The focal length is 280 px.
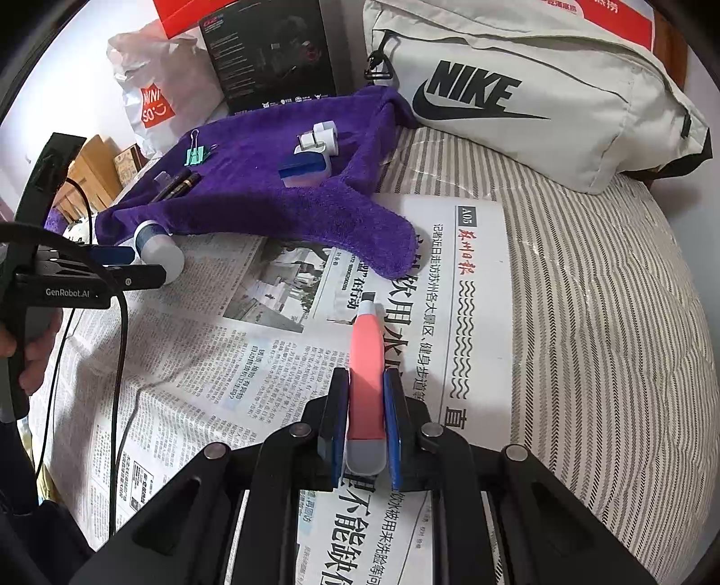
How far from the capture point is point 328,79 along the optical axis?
12.16 inches

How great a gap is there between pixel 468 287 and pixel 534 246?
71 millimetres

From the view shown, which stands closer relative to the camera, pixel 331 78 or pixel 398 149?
pixel 398 149

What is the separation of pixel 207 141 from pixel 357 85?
27.8cm

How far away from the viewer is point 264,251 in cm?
19.2

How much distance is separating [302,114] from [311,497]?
383 millimetres

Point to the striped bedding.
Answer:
[607,315]

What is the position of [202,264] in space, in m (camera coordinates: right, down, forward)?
(-0.134, -0.034, 0.196)

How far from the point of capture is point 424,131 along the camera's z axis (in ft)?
0.87

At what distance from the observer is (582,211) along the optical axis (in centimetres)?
18.3

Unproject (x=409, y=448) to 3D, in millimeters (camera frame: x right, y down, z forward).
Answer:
(12, 40, 70)

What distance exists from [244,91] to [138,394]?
0.47 metres

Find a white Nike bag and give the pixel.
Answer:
[531,90]

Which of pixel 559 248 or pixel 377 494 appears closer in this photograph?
pixel 377 494

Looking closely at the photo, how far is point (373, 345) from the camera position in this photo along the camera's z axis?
0.414 ft

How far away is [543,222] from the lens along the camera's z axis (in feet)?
0.59

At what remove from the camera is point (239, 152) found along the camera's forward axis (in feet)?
0.94

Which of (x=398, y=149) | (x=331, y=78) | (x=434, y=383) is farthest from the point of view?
(x=331, y=78)

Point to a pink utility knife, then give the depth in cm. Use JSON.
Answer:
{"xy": [366, 355], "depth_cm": 12.3}

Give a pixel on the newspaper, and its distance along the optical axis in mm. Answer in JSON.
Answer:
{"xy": [216, 369], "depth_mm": 146}

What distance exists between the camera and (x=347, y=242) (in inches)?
6.73
